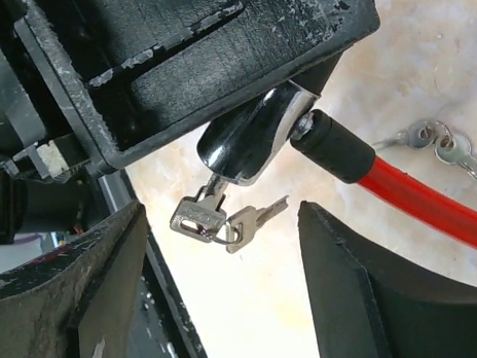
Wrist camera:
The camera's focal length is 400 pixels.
The estimated depth of the small silver key located at <424, 132> from the camera is 19.1 centimeters.
Measured against the claw, the small silver key located at <424, 132> lies right.
